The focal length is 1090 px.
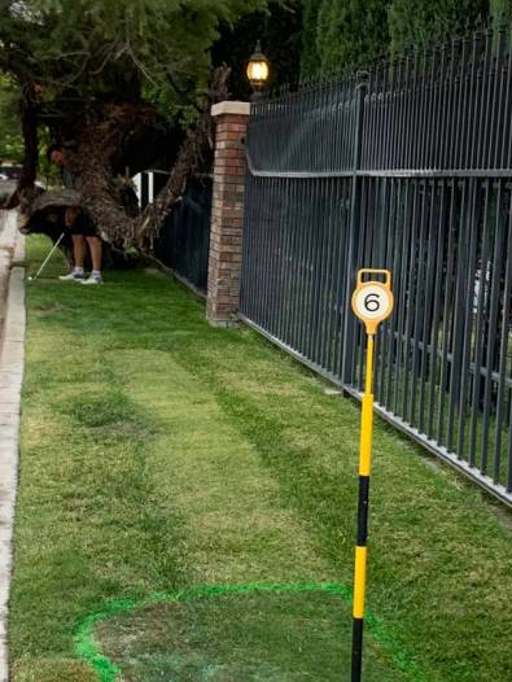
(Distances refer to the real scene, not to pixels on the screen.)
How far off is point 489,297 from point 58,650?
336cm

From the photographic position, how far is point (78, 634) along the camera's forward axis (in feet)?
13.5

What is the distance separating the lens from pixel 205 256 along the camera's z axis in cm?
1474

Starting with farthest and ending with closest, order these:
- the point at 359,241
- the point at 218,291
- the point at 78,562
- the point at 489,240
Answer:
the point at 218,291 > the point at 359,241 > the point at 489,240 > the point at 78,562

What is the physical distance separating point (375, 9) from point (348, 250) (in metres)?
5.77

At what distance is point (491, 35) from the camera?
6173 mm

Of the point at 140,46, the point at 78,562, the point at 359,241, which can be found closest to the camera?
the point at 78,562

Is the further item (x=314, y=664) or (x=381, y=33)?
(x=381, y=33)

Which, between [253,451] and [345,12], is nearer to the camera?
[253,451]

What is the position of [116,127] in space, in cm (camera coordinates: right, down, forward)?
(-223, -340, 1737)

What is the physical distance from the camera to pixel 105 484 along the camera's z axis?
6.06 m

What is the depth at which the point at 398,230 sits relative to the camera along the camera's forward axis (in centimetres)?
755

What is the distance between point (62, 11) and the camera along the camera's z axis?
13.9 metres

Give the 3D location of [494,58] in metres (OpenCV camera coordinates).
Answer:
(1.34, -1.59, 6.15)

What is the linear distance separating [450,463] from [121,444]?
2.07m

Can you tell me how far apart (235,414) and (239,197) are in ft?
16.8

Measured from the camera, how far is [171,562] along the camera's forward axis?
4.92 m

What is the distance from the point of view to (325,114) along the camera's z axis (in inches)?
367

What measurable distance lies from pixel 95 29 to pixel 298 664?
40.3ft

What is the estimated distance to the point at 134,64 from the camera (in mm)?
16279

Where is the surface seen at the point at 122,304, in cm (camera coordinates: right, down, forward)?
(-170, -47, 1389)

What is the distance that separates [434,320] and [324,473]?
4.13ft

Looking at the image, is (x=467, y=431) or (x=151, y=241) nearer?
(x=467, y=431)
